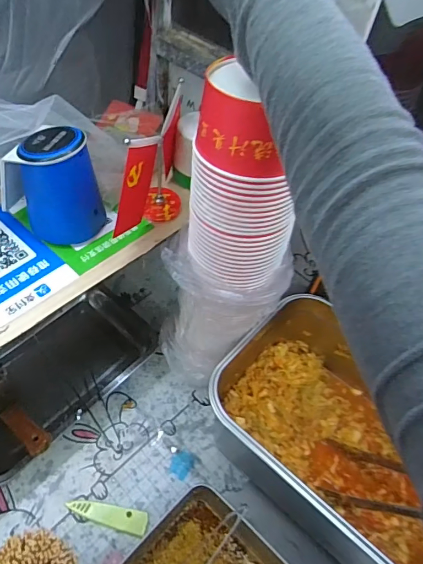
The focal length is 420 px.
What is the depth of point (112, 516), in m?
0.56
